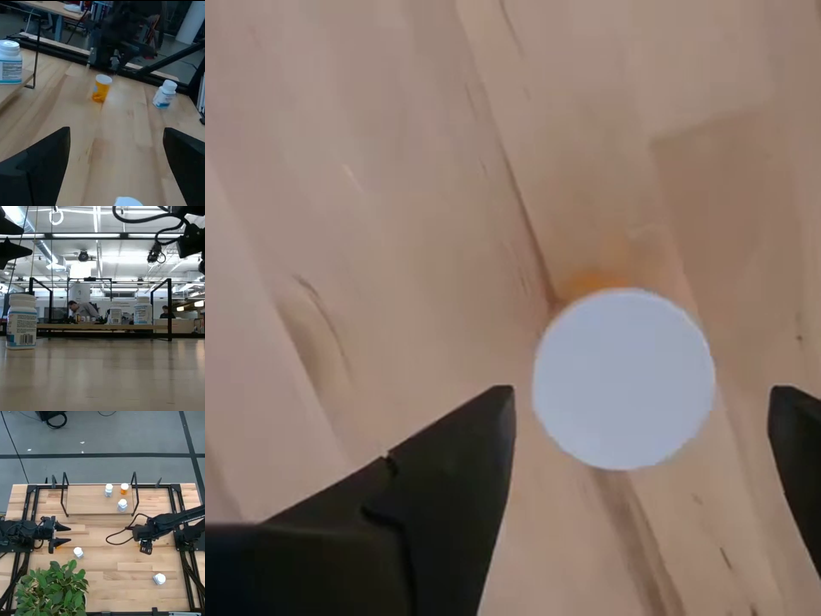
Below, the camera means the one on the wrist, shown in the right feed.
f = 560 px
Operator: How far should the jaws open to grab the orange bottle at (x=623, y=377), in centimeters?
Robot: 4.5 cm
